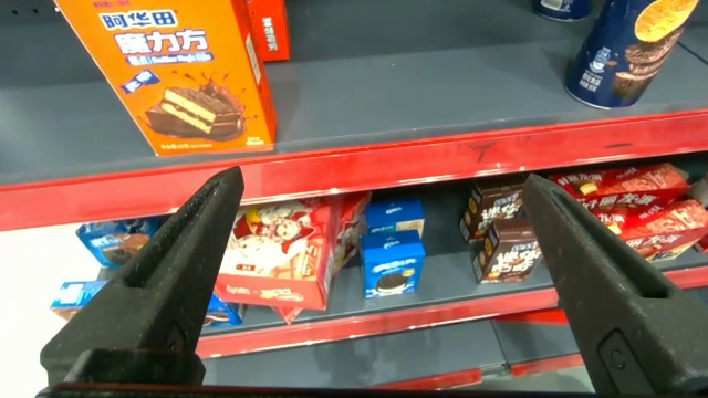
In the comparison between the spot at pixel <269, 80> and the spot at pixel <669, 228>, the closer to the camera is the spot at pixel <269, 80>.
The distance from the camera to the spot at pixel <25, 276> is 720 millimetres.
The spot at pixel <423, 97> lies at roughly 343 millimetres from the camera.
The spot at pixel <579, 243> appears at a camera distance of 98 millimetres.
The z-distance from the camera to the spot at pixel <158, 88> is 256 millimetres.
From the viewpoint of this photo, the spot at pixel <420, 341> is 1040 millimetres away.
